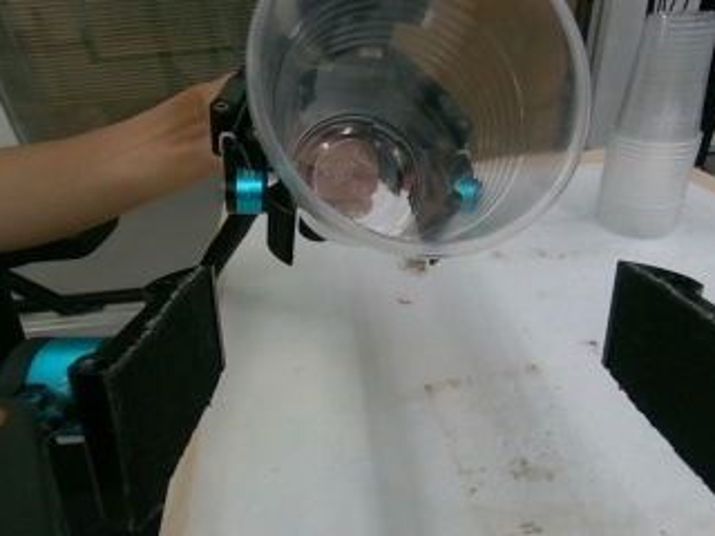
Q1. Measure the straight-line distance from the point at (530, 416) to the point at (173, 65). [feet] Tell me briefly.
A1. The real-world distance between the point at (530, 416) and the point at (173, 65) is approximately 7.9 feet.

Q2. Measure the straight-line distance from the point at (628, 458) to the point at (606, 94). [feet] Tell me briefly.
A2. The real-world distance between the point at (628, 458) and the point at (606, 94) is approximately 6.5 feet.

Q3. Measure the straight-line distance from the point at (624, 27) to the point at (691, 313). [feet] Tell me briefly.
A3. The real-world distance between the point at (624, 27) and the point at (691, 313) is approximately 6.8 feet.

Q4. The point at (624, 27) closer than the point at (173, 65)? (Y/N)
A4. Y

